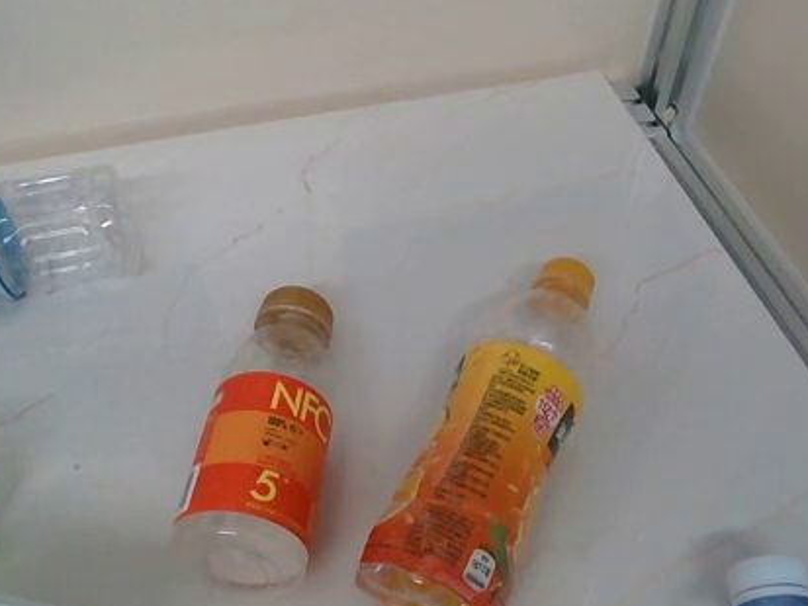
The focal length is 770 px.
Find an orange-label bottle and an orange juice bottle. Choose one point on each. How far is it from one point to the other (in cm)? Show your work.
Orange-label bottle: at (261, 454), depth ≈ 32.3 cm
Orange juice bottle: at (443, 558), depth ≈ 29.5 cm
Gap across the image ≈ 8.4 cm
Depth gap = 32.3 − 29.5 = 2.8 cm
Distance = √(gap across the image² + depth gap²) = √(8.4² + 2.8²) = 8.9 cm
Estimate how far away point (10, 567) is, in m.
0.358
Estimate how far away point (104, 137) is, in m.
0.543
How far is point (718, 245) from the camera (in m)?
0.479
